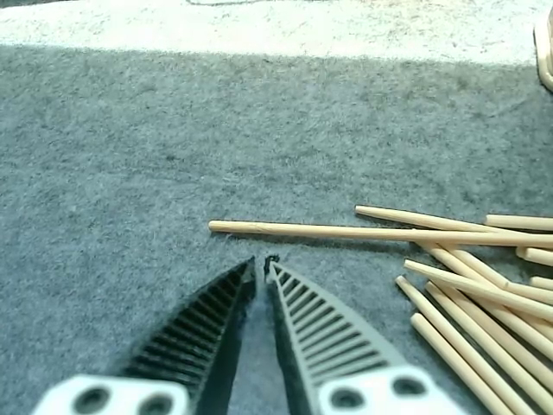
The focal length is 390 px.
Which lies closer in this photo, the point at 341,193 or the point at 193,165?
the point at 341,193

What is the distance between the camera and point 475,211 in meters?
0.187

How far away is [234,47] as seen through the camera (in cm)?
27.2

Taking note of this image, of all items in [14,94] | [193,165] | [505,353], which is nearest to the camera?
[505,353]

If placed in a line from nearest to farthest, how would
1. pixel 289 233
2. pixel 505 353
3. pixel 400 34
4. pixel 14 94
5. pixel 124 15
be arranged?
1. pixel 505 353
2. pixel 289 233
3. pixel 400 34
4. pixel 14 94
5. pixel 124 15

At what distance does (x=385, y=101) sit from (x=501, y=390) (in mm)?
155

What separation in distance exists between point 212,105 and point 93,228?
10.2 cm

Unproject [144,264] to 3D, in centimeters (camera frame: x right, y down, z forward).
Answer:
(-6.7, 3.0, 20.2)

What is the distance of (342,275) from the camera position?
182mm

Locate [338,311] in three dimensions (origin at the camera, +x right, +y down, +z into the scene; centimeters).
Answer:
(1.7, 2.8, 10.4)

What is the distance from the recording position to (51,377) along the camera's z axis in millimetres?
182

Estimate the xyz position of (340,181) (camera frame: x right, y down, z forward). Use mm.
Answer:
(34, -13, 206)

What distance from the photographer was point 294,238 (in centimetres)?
19.5

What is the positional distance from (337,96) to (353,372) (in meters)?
0.185

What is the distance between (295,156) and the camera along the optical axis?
0.219 meters

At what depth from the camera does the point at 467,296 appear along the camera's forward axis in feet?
0.543

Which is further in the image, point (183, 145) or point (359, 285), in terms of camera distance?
point (183, 145)

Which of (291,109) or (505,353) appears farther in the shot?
(291,109)

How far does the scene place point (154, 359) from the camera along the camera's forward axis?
0.086 metres

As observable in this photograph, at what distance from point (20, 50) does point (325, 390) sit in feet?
1.168

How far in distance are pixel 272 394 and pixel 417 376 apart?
101 millimetres

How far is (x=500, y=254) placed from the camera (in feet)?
0.576

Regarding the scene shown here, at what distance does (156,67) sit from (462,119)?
0.661ft
